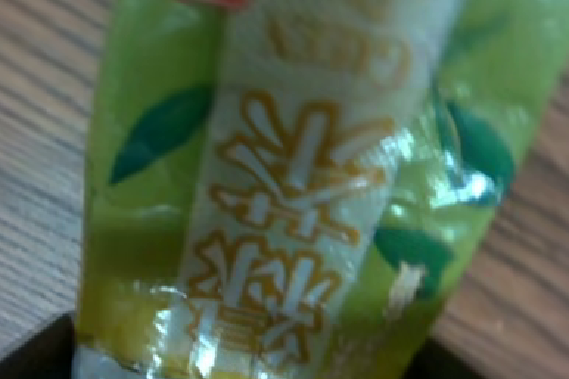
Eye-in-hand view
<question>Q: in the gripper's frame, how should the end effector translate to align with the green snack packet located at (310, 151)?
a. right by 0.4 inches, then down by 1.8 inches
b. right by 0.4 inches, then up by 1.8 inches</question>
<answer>b. right by 0.4 inches, then up by 1.8 inches</answer>
